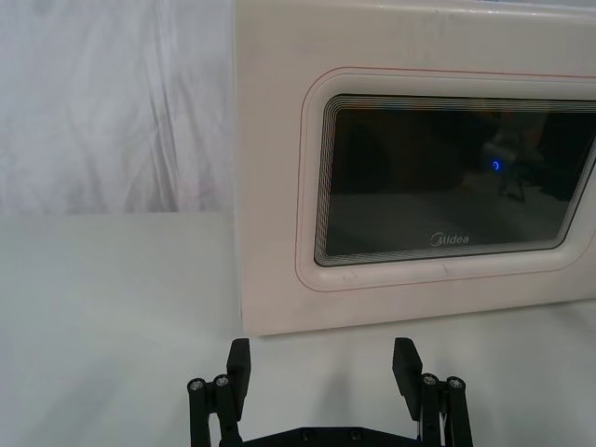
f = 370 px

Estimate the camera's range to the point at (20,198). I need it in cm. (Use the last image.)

56.2 centimeters

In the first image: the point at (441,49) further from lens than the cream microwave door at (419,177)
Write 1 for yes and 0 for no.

0

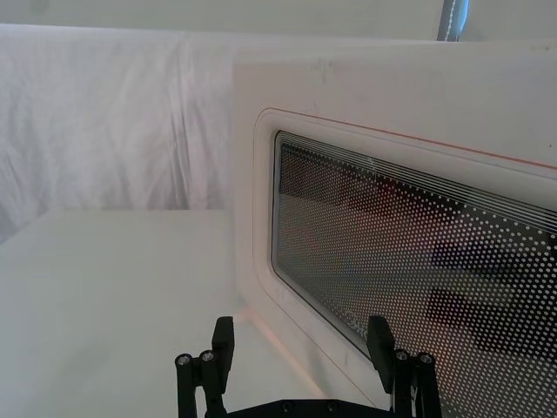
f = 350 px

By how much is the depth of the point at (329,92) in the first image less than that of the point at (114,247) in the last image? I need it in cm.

27.0 centimeters

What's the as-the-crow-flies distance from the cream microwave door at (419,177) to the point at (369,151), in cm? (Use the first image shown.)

4.7 centimeters

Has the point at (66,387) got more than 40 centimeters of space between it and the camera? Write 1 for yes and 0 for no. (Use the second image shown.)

0

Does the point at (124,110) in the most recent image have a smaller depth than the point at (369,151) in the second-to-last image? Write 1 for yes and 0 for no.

0

